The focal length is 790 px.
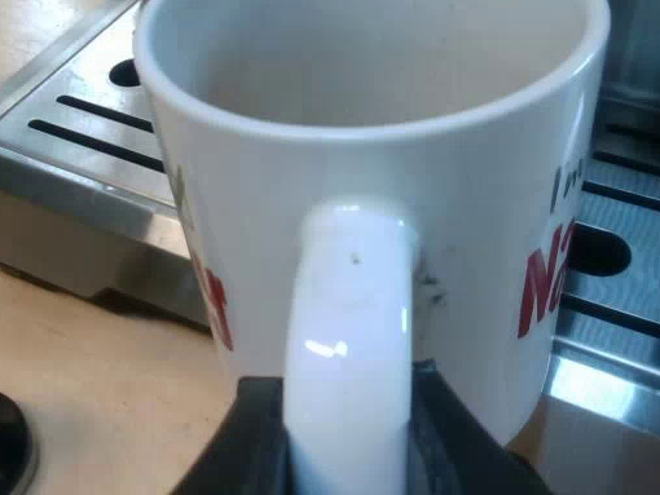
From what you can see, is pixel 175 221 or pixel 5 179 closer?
pixel 175 221

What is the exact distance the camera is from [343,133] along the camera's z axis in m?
0.11

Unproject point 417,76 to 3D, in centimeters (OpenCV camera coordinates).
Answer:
(2.0, -4.0, 18.5)

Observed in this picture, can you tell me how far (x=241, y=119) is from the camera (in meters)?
0.12

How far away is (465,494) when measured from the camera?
0.08 m

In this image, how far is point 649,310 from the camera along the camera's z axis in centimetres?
21.8

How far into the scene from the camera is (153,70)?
133mm

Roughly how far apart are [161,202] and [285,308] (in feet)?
0.42

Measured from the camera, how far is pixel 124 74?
12.23 inches

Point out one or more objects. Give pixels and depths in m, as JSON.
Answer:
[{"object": "handle", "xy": [348, 313], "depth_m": 0.101}]

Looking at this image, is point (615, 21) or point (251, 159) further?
point (615, 21)

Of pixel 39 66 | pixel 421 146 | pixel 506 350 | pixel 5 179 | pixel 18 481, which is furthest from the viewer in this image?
pixel 39 66

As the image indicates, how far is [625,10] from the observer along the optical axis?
25.5 cm

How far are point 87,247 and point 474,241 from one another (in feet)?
0.56

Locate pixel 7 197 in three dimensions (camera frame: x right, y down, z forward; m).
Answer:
(-0.110, -0.017, 0.273)

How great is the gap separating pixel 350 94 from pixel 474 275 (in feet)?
0.22

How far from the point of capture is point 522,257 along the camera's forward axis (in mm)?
146

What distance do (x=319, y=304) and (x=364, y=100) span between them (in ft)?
0.32
